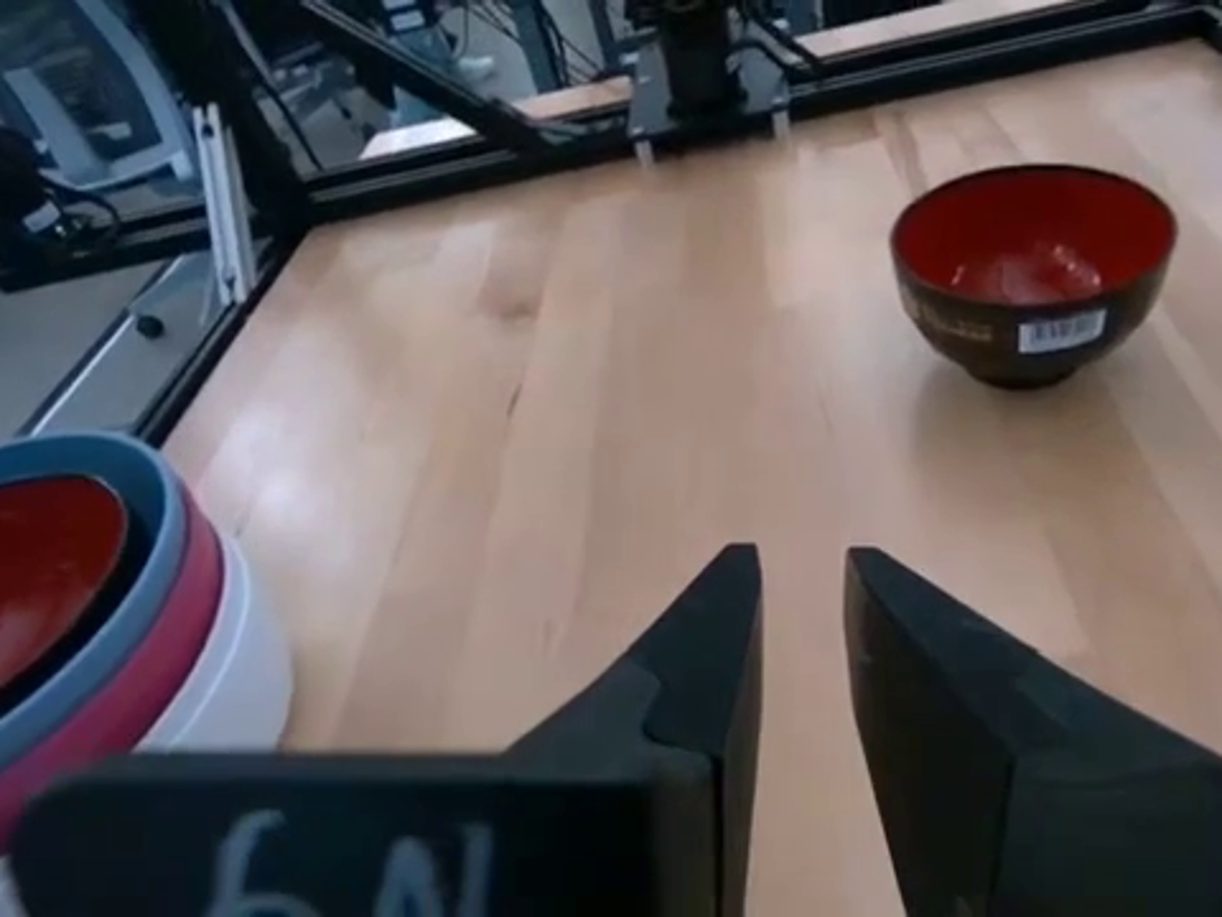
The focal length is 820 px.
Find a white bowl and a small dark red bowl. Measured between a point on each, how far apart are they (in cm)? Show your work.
White bowl: at (227, 709), depth ≈ 26.7 cm
Small dark red bowl: at (1032, 245), depth ≈ 39.2 cm
Offset in the image plane ≈ 36.3 cm
Depth offset = 39.2 − 26.7 = 12.5 cm
Straight-line distance = √(offset in the image plane² + depth offset²) = √(36.3² + 12.5²) = 38.4 cm
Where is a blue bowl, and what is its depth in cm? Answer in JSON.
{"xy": [103, 457], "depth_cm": 28.3}
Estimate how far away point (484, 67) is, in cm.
222.8
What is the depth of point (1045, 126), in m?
0.559
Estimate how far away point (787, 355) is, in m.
0.432
